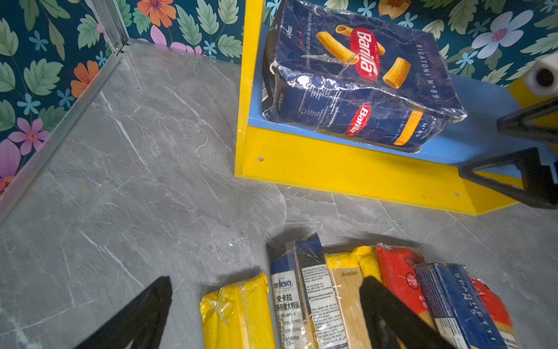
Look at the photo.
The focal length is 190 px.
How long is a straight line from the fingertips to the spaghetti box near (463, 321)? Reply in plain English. The gap between the jaw tips and the spaghetti box near (463, 321) is about 29.4 centimetres.
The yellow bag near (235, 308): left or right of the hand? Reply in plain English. Aligning the TCP with the yellow bag near (235, 308) requires a shift to the left.
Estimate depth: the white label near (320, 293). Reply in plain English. The distance between the lens and the white label near (320, 293) is 25.2 centimetres.
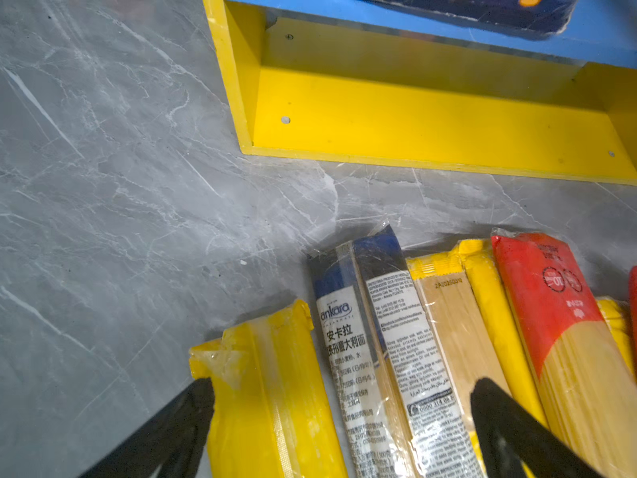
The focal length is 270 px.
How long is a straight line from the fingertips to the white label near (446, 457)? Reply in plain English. The gap between the jaw tips and the white label near (446, 457) is about 12.6 centimetres.
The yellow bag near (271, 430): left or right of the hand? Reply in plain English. Aligning the TCP with the yellow bag near (271, 430) requires a shift to the left.
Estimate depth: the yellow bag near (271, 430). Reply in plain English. The distance between the lens and the yellow bag near (271, 430) is 16.9 centimetres.
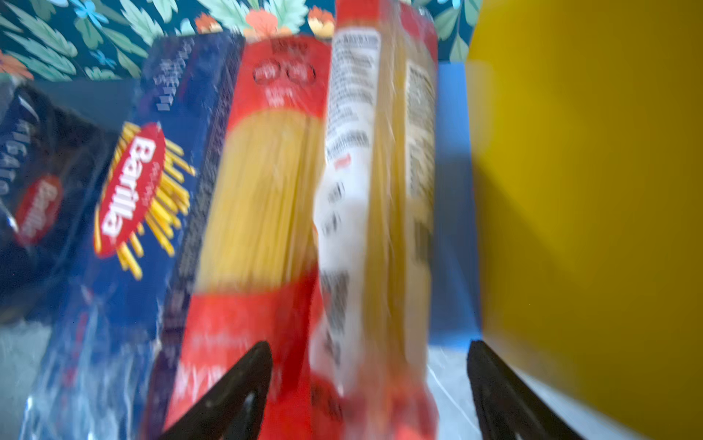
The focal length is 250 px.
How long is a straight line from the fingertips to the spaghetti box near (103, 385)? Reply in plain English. The gap between the jaw tips and the spaghetti box near (103, 385) is about 12.8 centimetres.
